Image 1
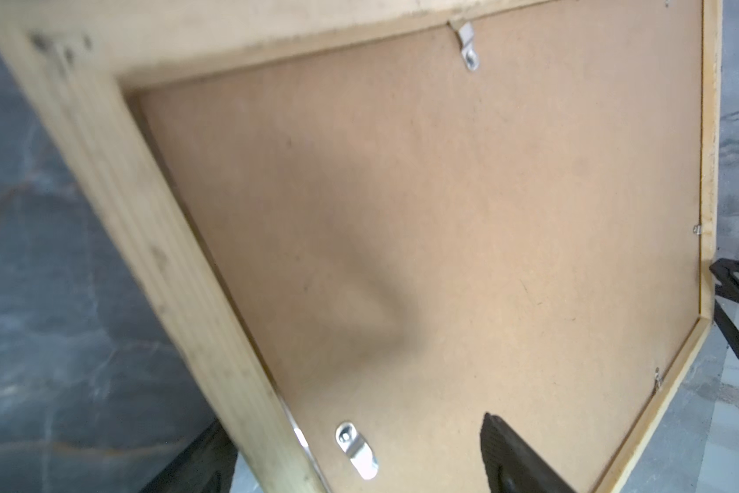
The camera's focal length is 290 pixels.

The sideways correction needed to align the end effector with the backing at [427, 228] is 3.1 cm to the right.
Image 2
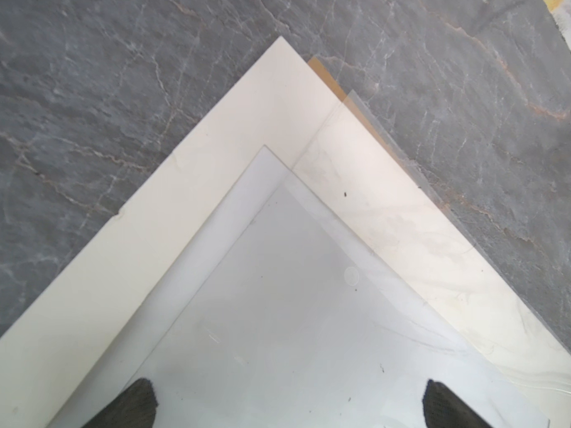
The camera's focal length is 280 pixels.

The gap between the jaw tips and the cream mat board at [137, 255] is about 7.0 cm.
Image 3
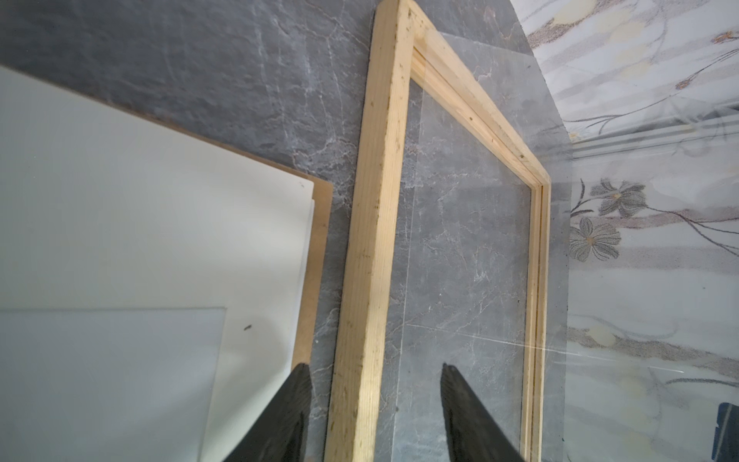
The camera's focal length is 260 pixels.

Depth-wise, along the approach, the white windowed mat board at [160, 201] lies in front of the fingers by 1.4 cm.
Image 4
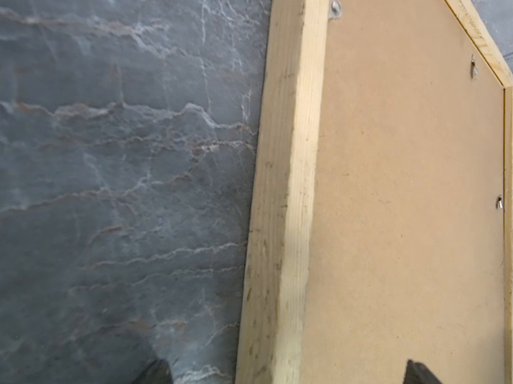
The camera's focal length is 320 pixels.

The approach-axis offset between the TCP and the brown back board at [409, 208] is 11.0 cm.
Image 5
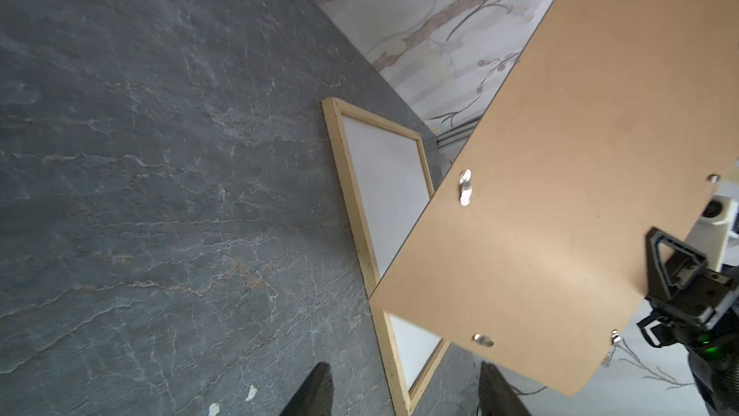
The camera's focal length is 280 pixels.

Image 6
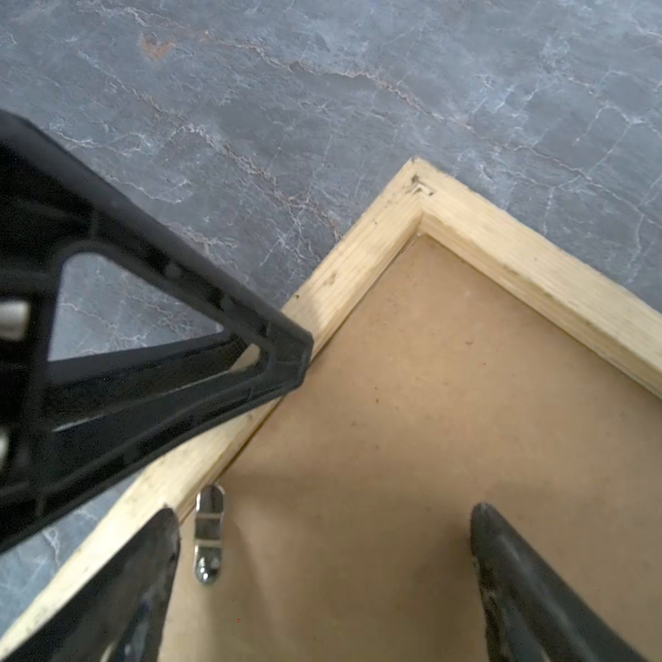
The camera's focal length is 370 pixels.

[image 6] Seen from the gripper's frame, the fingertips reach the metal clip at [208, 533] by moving 3.2 cm to the left, 1.2 cm down and 0.8 cm forward.
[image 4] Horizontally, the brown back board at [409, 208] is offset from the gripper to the right.
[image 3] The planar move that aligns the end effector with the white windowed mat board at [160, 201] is 6.7 cm to the left and 5.9 cm up.
